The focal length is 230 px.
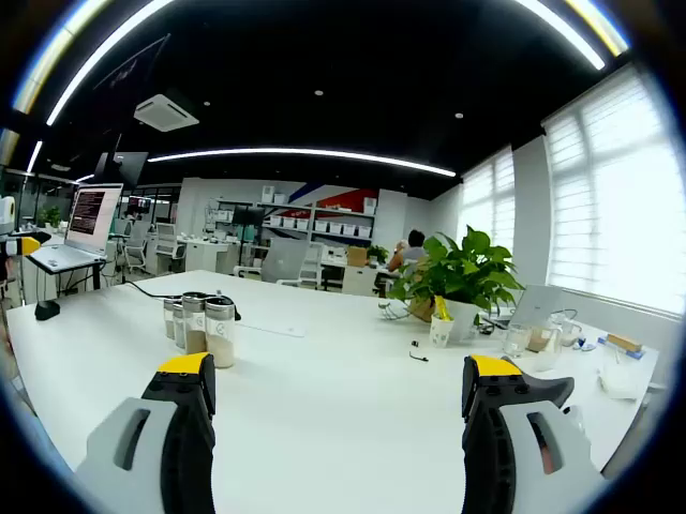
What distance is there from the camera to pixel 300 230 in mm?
5305

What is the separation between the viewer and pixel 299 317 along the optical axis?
710 mm

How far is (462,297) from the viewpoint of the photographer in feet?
2.067

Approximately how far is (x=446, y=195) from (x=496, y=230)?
218.6 centimetres

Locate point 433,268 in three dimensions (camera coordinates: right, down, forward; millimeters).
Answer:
(275, 36, 630)

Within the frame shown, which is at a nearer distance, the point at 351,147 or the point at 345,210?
the point at 351,147

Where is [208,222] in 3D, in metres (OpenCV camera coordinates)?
(-3.182, -0.819, 4.747)

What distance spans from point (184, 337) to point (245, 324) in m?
0.228

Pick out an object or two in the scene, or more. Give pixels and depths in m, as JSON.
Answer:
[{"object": "potted plant", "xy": [459, 276], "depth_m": 0.595}, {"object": "white table", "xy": [322, 418], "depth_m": 0.263}, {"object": "seasoning bottles", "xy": [198, 323], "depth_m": 0.338}]

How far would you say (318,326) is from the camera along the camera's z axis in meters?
0.661

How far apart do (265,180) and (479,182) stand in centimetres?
474.1

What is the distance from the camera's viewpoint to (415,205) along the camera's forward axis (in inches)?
207.18

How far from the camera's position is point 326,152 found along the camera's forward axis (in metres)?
3.569

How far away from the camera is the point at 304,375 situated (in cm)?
38.0

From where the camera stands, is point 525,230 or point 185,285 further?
point 525,230

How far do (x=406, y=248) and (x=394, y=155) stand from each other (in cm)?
205.9

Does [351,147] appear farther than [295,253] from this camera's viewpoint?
Yes

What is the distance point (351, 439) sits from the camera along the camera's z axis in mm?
223
